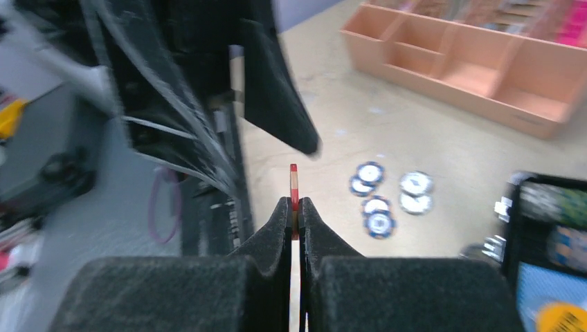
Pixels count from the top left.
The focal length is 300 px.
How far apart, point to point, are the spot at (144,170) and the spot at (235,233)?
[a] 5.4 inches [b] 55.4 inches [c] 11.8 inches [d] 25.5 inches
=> c
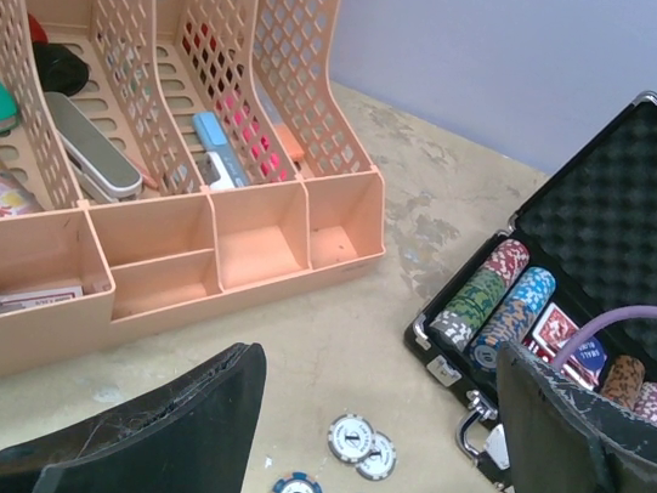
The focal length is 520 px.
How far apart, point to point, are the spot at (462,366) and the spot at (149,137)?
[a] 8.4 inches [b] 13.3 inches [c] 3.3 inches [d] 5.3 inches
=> b
